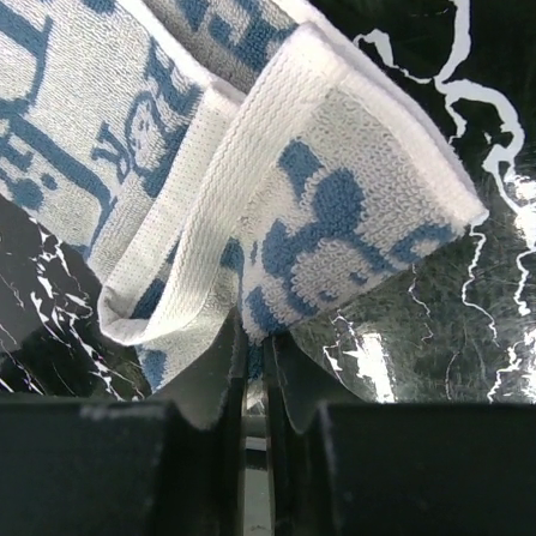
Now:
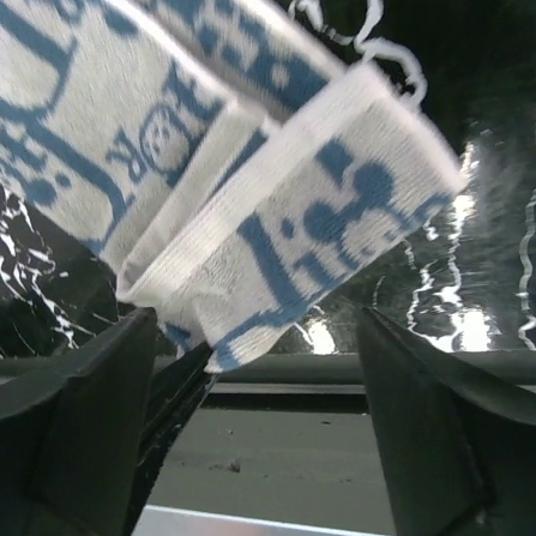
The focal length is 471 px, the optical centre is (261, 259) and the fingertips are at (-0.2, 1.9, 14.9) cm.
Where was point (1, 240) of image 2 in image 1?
[39, 282]
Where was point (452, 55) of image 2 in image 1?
out of view
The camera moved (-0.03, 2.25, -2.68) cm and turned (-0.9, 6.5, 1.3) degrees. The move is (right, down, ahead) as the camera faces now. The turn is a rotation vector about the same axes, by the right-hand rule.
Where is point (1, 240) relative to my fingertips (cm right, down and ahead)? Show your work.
Same point in image 1: (39, 282)
Lens distortion: small
With the camera's turn undone = (39, 282) rotated by (0.9, -6.5, -1.3) degrees = (-30, 282)
Parallax in y = 282 - 240 = 42 px
Pixels from centre = 282 - 259 = 23 px
Depth = (focal length * move down - pixels from centre * move ahead) / parallax = (471 * 2.25 - 23 * (-2.68)) / 42 = (1059.75 - (-61.64)) / 42 = 1121.39 / 42 = 26.7 cm
Right of the camera: about -14.9 cm
Down from the camera: about -1.1 cm
From the fingertips = (right, down, depth) - fingertips = (-14.9, -1.1, 26.7) - (-0.2, 1.9, 14.9) = (-14.7, -3.0, 11.8) cm
Would closing now pinch that exact spot? no
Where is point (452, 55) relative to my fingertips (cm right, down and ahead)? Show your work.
Same point in image 1: out of view, so can't triangulate
Depth by eye: about 15.4 cm
Right of the camera = (x - centre x) * depth / focal length = (452 - 261) * 15.4 / 471 = 6.2 cm
Down from the camera = (y - centre y) * depth / focal length = (55 - 259) * 15.4 / 471 = -6.7 cm
From the fingertips = (right, down, depth) - fingertips = (6.2, -6.7, 15.4) - (-0.2, 1.9, 14.9) = (6.4, -8.6, 0.5) cm
Would closing now pinch that exact spot? no
